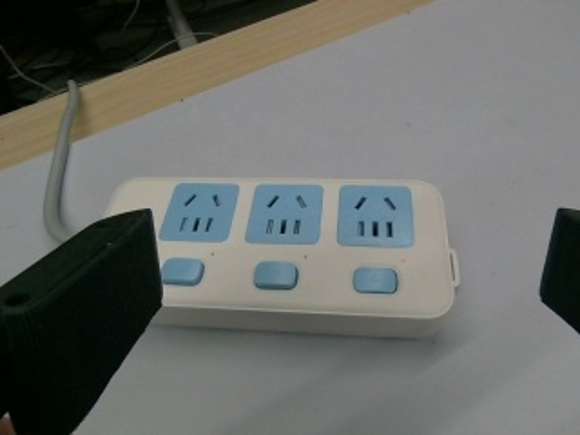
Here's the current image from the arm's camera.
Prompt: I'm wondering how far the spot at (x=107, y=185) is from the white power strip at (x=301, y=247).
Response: 14.7 centimeters

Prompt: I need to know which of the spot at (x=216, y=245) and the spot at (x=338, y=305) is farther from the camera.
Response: The spot at (x=216, y=245)

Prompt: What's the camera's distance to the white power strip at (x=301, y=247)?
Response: 17.5 centimeters

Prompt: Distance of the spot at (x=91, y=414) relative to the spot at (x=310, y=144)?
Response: 18.1 centimeters

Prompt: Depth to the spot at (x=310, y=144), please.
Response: 25.1 centimeters

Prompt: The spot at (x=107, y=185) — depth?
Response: 25.6 centimeters

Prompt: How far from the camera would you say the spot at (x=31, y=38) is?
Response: 161.4 centimeters

